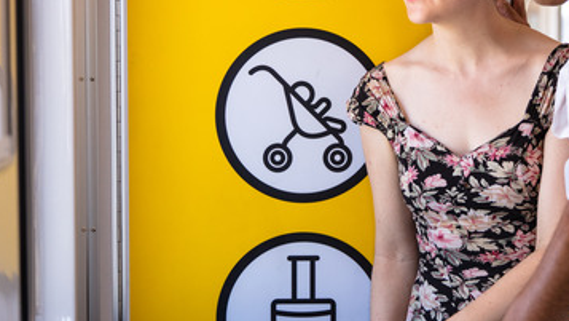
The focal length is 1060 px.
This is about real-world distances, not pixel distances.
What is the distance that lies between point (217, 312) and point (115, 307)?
0.26 meters

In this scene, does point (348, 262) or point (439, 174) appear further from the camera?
point (348, 262)

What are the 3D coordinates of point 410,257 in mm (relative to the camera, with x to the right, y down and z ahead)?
(291, 224, 2435)

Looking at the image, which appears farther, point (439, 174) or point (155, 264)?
point (155, 264)

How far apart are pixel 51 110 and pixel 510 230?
1.09 meters

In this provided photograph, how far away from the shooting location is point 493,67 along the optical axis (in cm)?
233

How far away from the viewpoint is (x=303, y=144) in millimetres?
2697

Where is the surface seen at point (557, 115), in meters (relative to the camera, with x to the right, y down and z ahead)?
(0.54, -0.09, 2.08)

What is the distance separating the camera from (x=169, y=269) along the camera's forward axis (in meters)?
2.73

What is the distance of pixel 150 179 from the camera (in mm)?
2710

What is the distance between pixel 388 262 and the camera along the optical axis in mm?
2423

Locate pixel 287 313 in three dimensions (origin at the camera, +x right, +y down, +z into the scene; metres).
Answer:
(0.01, 0.39, 2.73)

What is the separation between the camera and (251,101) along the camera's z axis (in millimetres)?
2687

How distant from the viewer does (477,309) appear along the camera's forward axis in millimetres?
2022

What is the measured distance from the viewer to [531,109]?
2.20 metres

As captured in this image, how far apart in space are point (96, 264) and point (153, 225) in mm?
175

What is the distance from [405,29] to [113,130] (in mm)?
774

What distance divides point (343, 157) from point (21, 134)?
2.59ft

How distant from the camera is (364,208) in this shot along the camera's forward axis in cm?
272

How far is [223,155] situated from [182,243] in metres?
0.25
